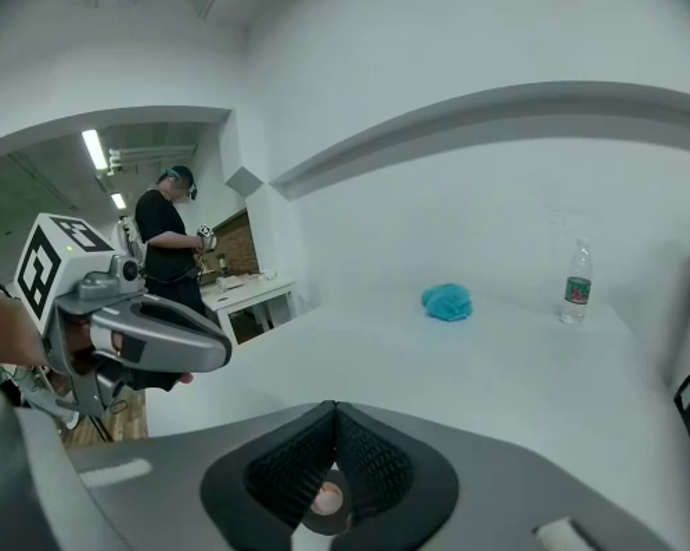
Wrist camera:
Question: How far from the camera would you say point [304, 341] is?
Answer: 21.8 inches.

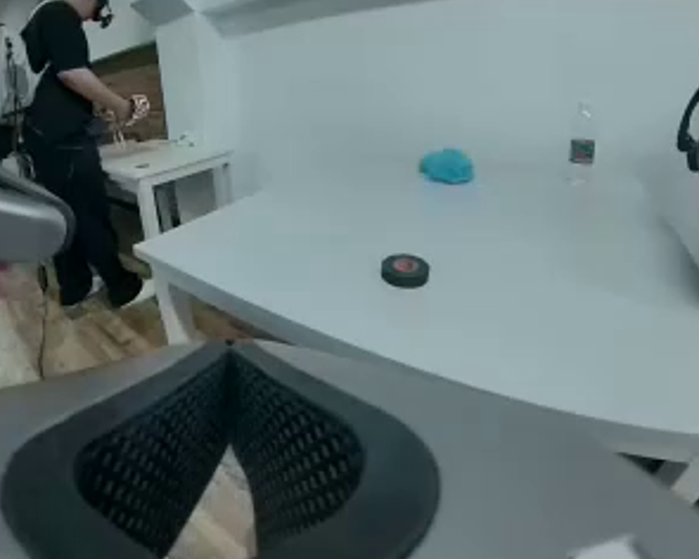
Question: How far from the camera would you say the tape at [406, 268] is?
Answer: 23.2 inches.

